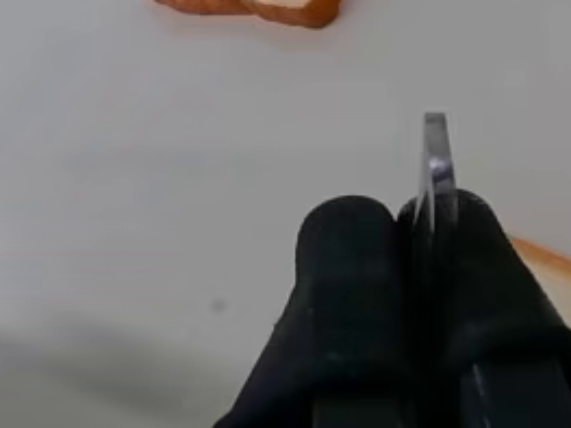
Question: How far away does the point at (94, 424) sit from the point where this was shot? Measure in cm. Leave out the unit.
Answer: 23

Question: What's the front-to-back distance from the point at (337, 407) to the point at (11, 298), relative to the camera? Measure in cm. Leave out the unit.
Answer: 22

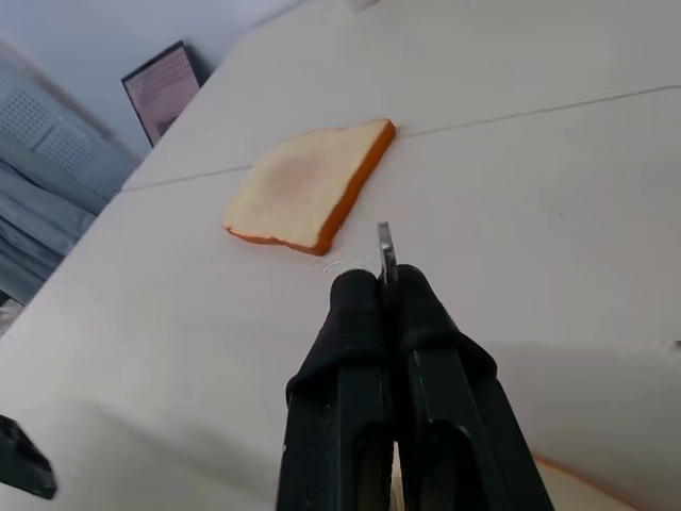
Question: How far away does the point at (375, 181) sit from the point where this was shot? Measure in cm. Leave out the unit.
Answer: 27

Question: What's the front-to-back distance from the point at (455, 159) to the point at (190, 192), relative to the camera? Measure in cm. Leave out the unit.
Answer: 20

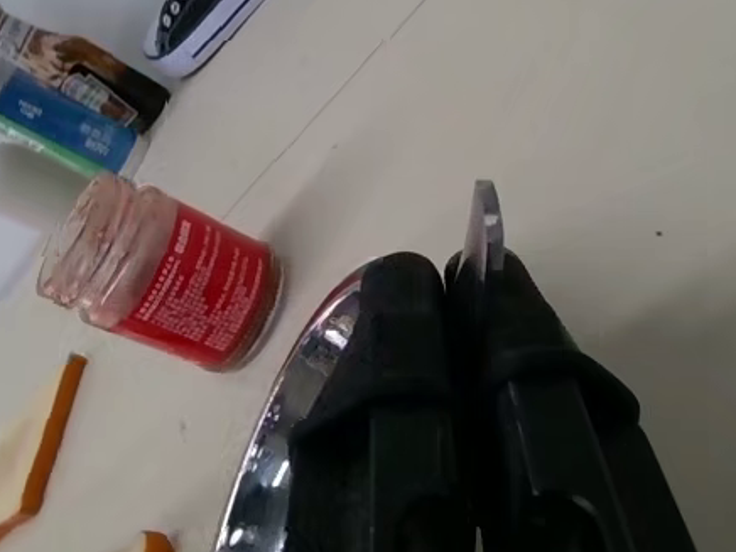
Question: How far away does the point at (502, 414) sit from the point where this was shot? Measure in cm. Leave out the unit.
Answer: 6

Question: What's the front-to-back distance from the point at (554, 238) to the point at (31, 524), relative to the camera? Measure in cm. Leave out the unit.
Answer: 24

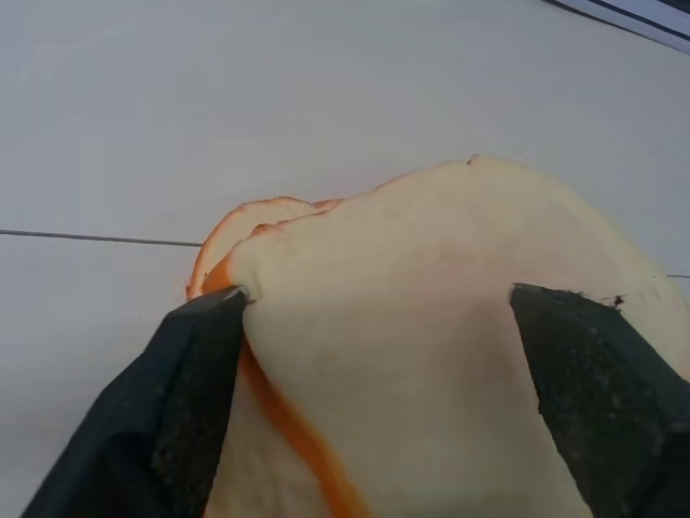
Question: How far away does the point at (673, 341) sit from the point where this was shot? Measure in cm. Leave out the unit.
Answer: 12

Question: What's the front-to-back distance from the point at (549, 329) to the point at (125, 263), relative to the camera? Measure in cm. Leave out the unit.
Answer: 4

